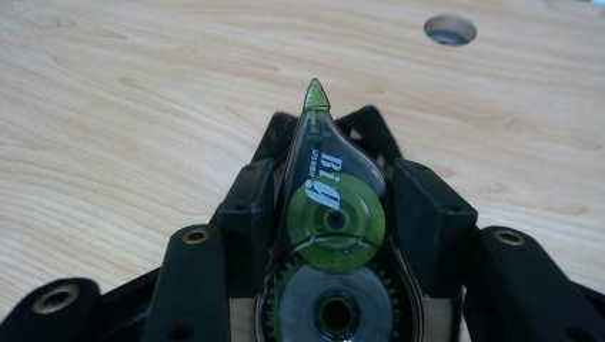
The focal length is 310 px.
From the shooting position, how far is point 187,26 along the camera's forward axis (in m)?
0.334

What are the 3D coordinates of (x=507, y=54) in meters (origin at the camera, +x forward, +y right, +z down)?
(0.282, 0.188, -0.106)

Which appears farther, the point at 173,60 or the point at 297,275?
the point at 173,60

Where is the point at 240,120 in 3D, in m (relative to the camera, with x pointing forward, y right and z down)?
(0.261, -0.052, -0.042)

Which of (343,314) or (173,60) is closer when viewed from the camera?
(343,314)

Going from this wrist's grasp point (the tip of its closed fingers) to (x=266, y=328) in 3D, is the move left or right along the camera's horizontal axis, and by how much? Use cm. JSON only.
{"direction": "left", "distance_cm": 1.8}

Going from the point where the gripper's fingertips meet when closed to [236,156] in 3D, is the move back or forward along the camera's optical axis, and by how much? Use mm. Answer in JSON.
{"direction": "forward", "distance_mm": 130}

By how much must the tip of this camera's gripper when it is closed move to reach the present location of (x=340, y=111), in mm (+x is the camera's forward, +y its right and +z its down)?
(147, 23, -56)

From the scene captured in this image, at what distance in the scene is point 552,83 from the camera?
0.262 meters

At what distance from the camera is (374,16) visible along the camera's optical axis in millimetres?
324

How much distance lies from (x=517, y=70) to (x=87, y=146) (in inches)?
14.79

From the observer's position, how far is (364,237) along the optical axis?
8.2 centimetres

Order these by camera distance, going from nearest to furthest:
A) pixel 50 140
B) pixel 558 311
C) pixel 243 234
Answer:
pixel 558 311, pixel 243 234, pixel 50 140

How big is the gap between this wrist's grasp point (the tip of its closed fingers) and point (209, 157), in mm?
156

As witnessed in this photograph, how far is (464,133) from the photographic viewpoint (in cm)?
24.1

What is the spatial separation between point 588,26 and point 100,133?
45.9cm

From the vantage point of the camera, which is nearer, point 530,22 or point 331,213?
point 331,213

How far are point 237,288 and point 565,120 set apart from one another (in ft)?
0.938

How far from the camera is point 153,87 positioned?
28.8 cm

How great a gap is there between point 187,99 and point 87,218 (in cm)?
12.5

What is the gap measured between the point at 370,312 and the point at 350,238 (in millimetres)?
19

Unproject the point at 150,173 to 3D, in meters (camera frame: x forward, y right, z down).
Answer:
(0.240, -0.117, 0.002)

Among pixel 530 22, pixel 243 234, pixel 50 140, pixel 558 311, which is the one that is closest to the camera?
pixel 558 311

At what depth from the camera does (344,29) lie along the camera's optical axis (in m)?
0.315

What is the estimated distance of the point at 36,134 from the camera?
0.267m

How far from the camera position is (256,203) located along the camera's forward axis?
0.076 m

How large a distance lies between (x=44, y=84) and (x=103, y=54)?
0.199 ft
